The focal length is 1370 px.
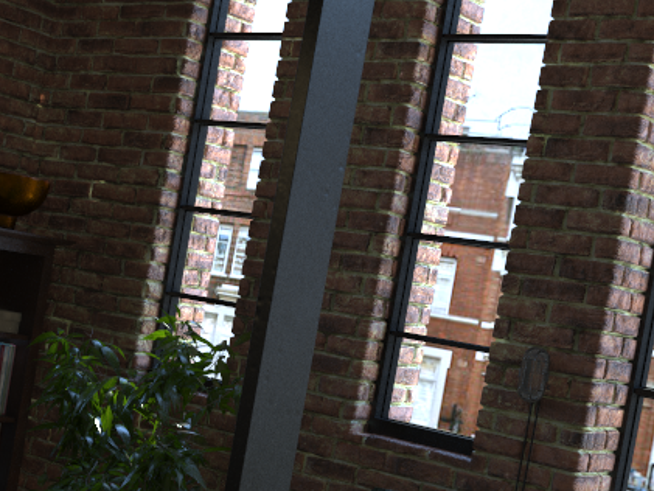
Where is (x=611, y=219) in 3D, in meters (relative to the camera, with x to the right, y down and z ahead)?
(0.76, -0.06, 3.91)

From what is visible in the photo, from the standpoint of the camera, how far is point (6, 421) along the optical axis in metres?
4.78

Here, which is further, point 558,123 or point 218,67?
point 218,67

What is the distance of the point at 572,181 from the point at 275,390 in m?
3.28

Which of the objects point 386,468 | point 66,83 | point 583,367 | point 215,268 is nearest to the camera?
point 583,367

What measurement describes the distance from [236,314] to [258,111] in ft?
2.40

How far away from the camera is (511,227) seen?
13.8ft

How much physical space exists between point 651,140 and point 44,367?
2.31 m

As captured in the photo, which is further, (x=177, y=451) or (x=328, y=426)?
(x=328, y=426)

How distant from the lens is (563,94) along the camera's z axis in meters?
4.03

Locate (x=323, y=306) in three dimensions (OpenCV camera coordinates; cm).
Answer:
(-1, 19, 437)

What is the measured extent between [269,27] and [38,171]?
1.07 metres

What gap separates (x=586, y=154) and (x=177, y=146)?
4.98 ft

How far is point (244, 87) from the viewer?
4835 millimetres

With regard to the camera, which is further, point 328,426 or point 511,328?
point 328,426

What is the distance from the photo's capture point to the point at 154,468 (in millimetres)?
3970

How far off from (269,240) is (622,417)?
135 inches

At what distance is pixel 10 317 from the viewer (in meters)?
4.80

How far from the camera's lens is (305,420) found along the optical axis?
4.36 metres

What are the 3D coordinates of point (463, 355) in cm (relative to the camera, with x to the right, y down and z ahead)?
(41, 33, 425)

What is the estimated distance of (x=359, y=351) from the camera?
169 inches

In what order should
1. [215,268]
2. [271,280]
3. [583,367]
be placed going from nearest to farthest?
[271,280] < [583,367] < [215,268]

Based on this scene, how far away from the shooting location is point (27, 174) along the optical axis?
5176mm
